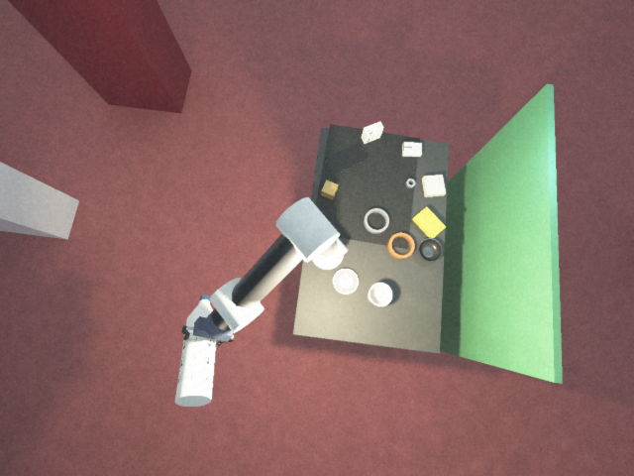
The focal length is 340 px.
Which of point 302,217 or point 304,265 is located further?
point 304,265

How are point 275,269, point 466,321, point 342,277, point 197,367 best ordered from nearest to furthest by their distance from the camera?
point 275,269, point 197,367, point 342,277, point 466,321

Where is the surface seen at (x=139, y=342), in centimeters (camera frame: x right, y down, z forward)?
(-104.7, 61.6, 202.4)

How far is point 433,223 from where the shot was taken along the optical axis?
1298 mm

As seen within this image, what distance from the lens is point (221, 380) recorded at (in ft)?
6.508

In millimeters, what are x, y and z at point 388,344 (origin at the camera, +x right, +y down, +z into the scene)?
(258, 382, 1232)

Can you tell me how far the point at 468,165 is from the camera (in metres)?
1.565

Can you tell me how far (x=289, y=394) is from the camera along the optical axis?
6.467 feet

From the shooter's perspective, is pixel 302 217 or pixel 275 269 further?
pixel 275 269

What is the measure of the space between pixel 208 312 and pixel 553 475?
214.3 centimetres

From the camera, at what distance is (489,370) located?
2.012 m

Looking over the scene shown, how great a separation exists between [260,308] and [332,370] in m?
1.331

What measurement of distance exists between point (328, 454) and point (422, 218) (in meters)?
1.448

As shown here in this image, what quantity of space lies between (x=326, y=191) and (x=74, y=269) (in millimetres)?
1767

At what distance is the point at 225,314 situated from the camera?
2.686ft

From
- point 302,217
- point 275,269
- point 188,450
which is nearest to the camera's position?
point 302,217

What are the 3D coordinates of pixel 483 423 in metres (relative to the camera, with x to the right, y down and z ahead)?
(0.946, 1.053, 1.948)

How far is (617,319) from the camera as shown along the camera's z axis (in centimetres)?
208.5

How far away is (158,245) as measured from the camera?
7.066 ft

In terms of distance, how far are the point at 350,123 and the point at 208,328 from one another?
186.0 centimetres

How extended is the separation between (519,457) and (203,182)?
247.2 cm

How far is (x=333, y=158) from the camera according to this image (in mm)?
1377

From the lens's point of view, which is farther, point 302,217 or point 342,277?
point 342,277
